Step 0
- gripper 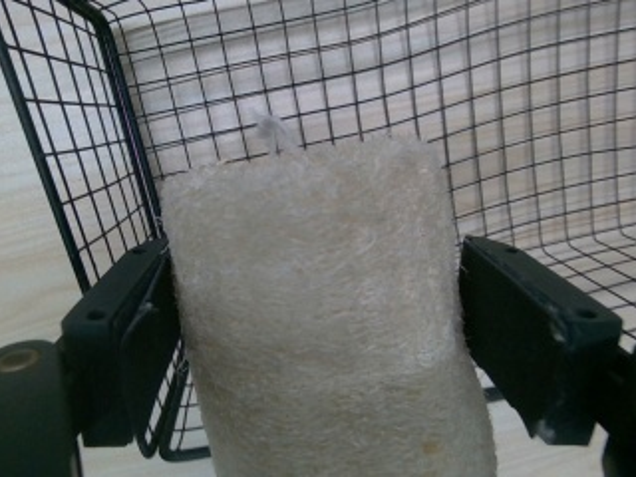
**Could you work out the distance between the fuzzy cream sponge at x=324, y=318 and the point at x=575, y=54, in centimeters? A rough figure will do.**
~19 cm

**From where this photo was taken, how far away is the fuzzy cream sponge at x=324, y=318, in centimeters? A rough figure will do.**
~8 cm

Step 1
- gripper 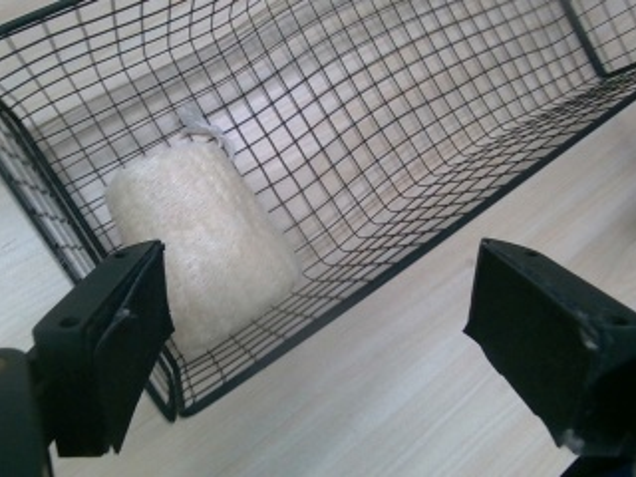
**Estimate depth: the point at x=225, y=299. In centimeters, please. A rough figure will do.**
~16 cm

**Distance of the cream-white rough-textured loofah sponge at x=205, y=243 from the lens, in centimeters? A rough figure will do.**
~16 cm

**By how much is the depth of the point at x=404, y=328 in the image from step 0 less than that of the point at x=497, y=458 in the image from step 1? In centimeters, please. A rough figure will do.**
20 cm

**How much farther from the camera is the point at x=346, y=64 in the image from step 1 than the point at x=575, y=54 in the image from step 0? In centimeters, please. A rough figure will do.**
6 cm

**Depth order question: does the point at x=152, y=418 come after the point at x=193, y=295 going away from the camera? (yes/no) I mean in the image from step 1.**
yes

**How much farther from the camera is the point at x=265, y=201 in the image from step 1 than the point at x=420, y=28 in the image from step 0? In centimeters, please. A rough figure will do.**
5 cm

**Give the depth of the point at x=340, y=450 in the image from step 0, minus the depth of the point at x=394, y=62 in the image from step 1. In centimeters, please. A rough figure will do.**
-20 cm

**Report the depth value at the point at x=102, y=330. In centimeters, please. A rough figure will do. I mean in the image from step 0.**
~6 cm

